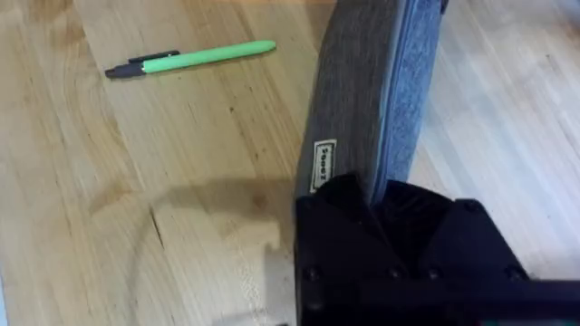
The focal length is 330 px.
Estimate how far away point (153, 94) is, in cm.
28.7
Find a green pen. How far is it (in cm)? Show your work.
Position in the image: (164, 62)
Edge pixels: (105, 72), (273, 41)
Apparent span = sqrt((273 - 105)^2 + (72 - 41)^2) = 171 px
Actual span: about 14.7 cm
Depth = focal length * actual span / apparent span = 330 * 14.7 / 171 = 28.4 cm
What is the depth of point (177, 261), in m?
0.265
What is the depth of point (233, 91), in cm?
28.6
